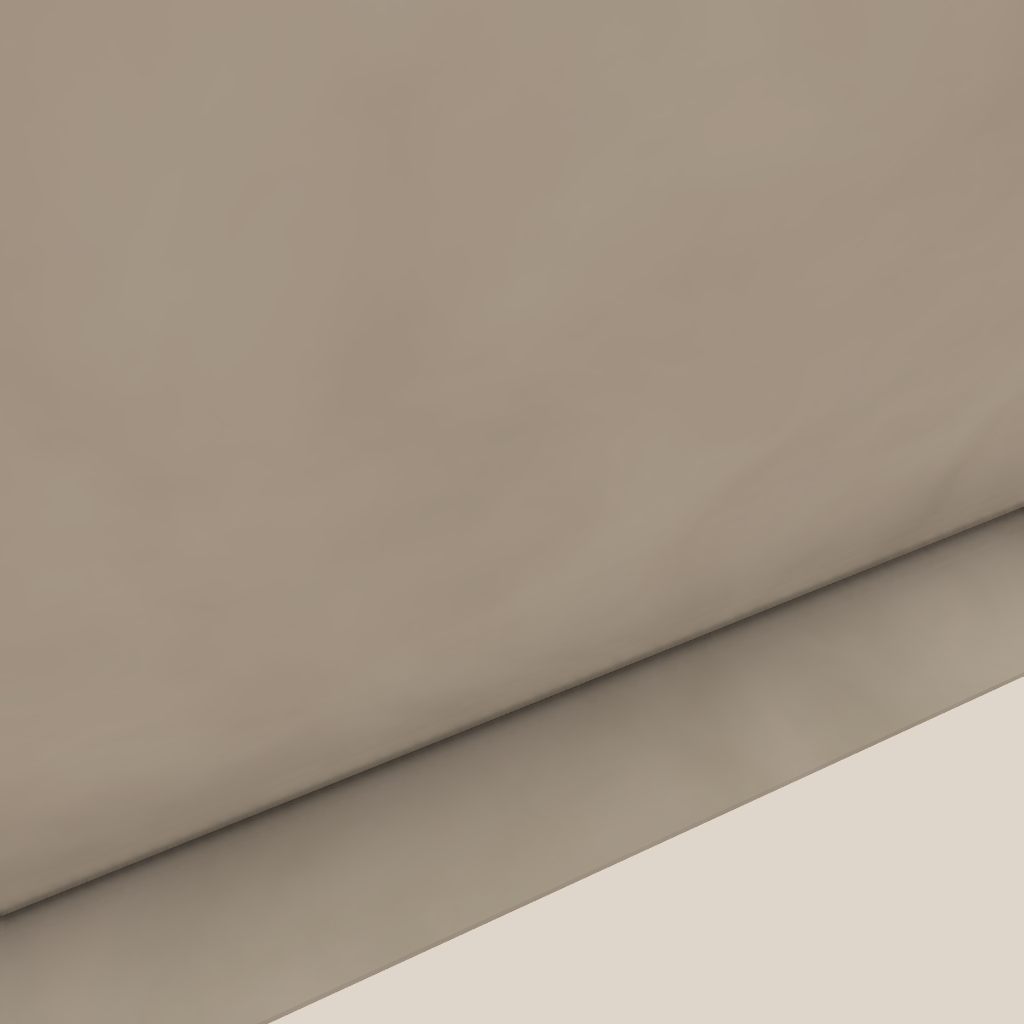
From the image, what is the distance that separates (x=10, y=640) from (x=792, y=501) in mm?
836

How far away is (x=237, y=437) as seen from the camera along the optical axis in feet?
1.401

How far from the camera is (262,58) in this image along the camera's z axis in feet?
0.925

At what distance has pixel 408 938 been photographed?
0.823 m

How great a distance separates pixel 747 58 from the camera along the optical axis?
362mm

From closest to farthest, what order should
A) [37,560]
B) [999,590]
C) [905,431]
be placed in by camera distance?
[37,560] < [905,431] < [999,590]

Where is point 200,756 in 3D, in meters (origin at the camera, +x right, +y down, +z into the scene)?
(-0.372, 0.292, 0.739)

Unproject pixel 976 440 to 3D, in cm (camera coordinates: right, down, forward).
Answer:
(65.8, -10.1, 87.6)

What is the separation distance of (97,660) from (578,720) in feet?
2.216

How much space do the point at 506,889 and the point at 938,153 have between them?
0.937 meters

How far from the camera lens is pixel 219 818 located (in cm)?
89.4

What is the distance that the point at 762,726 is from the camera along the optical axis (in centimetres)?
96.1

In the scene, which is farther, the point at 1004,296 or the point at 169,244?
the point at 1004,296

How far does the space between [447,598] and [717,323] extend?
386 millimetres

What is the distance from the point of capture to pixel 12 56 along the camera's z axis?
0.829 ft

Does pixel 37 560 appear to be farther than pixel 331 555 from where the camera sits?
No

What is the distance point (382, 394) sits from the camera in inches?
17.51

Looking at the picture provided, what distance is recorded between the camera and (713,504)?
0.738m

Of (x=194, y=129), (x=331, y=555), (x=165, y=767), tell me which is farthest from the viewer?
(x=165, y=767)

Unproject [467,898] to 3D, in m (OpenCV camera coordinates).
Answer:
(-0.061, 0.529, 0.846)

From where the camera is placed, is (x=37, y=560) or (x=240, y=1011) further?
(x=240, y=1011)

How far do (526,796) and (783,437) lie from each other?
625mm

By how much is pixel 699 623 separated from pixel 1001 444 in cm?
51.6
